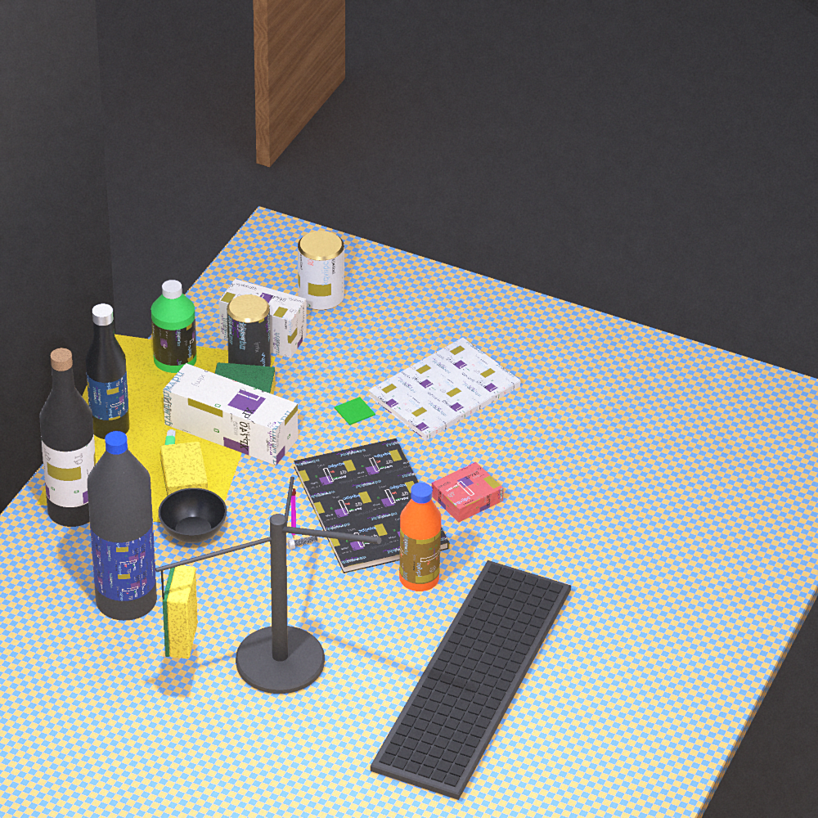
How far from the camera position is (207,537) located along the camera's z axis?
14.344 ft

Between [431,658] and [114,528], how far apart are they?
1.575ft

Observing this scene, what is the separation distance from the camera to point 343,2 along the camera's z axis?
20.970ft

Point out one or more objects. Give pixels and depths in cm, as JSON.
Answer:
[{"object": "box", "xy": [467, 492], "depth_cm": 445.2}]

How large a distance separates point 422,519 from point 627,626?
33.5 centimetres

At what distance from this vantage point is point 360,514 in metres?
4.433

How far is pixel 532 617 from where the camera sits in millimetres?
4281

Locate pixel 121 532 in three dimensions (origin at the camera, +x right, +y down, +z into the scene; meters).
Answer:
(-0.399, 0.171, 4.165)

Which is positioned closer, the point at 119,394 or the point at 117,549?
the point at 117,549

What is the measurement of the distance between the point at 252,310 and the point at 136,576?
561 mm

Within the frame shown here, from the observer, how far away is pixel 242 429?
451.4 centimetres

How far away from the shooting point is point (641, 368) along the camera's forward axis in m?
4.712

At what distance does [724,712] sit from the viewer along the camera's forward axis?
4170 mm

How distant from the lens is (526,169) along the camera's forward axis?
6308mm

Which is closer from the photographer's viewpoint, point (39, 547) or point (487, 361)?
point (39, 547)

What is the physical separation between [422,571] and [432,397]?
40.9 centimetres

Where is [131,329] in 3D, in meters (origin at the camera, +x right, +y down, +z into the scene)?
(-0.546, -0.157, 5.899)
